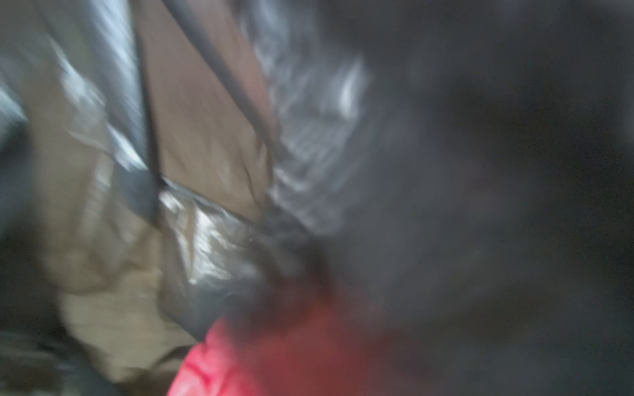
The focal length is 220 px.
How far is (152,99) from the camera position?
3.64 inches

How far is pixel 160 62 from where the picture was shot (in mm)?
90

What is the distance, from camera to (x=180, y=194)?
3.87 inches

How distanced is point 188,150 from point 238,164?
0.02 metres

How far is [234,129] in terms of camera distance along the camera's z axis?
9.1 cm

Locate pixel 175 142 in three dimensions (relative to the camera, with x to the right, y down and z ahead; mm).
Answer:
(-59, -27, 94)

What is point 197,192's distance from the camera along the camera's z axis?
0.10m

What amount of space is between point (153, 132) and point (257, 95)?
48 millimetres

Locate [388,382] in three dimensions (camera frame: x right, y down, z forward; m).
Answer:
(0.023, 0.048, 0.066)

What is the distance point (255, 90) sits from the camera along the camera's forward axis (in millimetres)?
88

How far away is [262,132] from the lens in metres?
0.09

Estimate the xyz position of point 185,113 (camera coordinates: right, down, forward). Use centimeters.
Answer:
(-5.3, -3.7, 9.2)

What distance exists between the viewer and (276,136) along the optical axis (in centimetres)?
9.0

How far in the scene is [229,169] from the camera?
91 mm
